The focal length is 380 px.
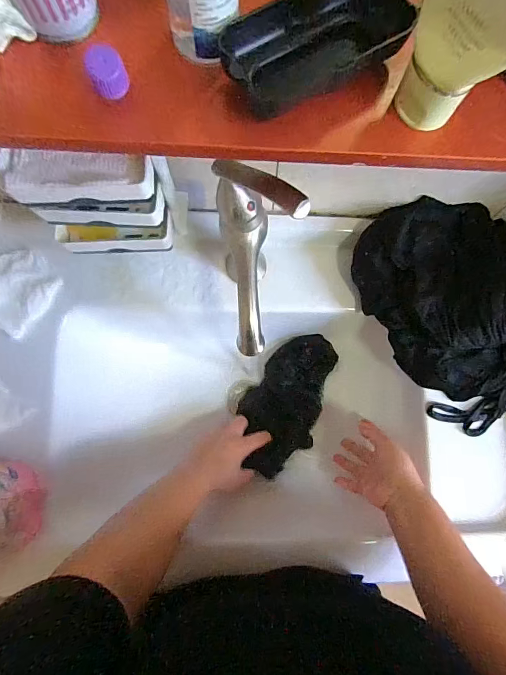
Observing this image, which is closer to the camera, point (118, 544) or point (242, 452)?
point (118, 544)

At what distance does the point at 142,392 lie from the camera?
0.577 metres

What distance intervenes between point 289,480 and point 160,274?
1.150ft

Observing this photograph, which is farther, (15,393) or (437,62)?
(15,393)

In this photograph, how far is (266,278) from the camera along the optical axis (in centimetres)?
52.8

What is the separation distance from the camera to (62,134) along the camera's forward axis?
24.1 cm

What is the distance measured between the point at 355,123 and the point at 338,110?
0.014 m

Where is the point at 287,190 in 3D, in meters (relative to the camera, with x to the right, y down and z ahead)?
(0.030, -0.118, 0.324)

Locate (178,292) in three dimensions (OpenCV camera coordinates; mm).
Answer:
(-97, -55, 517)

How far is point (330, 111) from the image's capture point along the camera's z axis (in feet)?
0.852

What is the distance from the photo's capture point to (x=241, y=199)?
0.369 metres

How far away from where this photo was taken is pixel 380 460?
445mm

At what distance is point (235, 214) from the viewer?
1.243 feet

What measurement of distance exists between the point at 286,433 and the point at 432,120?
440 millimetres

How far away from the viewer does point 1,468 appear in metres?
0.413

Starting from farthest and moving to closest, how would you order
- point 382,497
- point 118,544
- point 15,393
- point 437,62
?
point 15,393
point 382,497
point 118,544
point 437,62

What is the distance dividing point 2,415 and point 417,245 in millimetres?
543

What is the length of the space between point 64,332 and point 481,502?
602mm

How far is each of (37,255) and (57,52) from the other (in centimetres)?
32.2

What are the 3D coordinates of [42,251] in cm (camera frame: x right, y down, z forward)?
(-27.0, -10.6, 52.3)

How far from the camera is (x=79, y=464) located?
502 millimetres

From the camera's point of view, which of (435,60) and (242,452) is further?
(242,452)

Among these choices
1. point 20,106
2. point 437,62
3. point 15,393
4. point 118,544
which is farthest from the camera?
point 15,393
